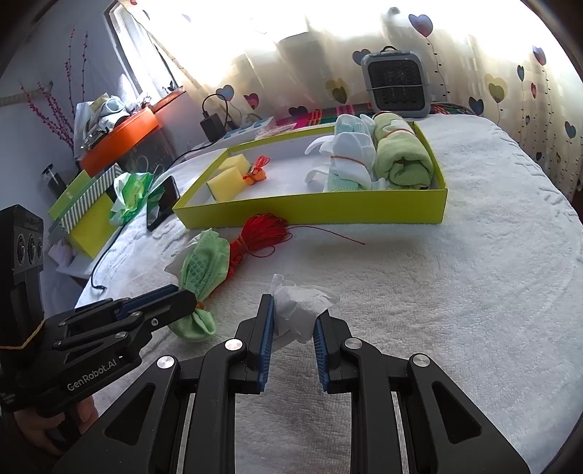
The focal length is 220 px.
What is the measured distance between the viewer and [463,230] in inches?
5.40

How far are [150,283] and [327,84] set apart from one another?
0.541 metres

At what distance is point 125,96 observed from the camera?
1.418ft

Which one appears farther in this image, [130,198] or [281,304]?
[130,198]

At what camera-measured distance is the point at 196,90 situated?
46.3cm

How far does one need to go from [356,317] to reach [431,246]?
7.8cm

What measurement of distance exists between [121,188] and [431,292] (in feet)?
1.912

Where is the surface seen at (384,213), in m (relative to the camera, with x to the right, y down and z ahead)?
(0.072, -0.024, 0.159)

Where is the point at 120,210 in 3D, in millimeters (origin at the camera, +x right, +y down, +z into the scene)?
(-372, -75, 387)

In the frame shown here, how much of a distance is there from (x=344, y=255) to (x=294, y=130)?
1.069 feet

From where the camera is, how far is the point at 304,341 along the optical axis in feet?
0.335

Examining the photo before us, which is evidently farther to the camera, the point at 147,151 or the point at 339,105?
the point at 147,151

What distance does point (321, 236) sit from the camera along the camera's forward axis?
18.4 centimetres

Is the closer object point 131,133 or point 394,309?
point 394,309

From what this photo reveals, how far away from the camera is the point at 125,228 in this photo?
38.2 centimetres

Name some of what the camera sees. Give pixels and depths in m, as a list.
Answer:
- crumpled white tissue (301, 303): 0.099 m
- rolled green towel (401, 157): 0.156 m

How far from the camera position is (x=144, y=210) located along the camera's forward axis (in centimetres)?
39.6

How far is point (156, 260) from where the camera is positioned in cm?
24.8
